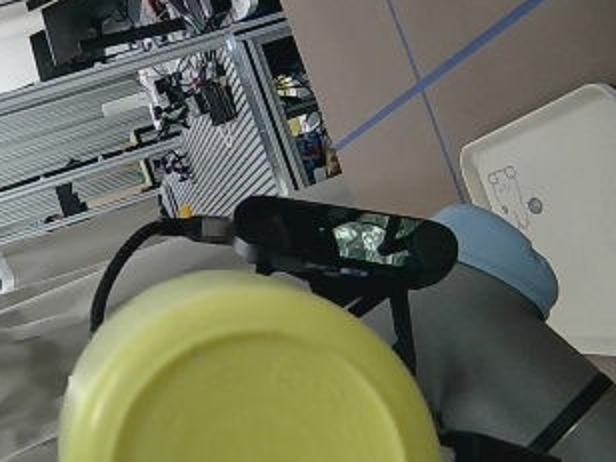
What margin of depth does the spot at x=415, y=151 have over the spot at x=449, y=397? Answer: 26.0 in.
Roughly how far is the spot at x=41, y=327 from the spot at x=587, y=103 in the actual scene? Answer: 53.8 in.
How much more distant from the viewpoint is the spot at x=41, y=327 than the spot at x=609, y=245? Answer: 41.4 in.
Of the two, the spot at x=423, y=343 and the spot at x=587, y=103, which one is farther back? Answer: The spot at x=587, y=103.
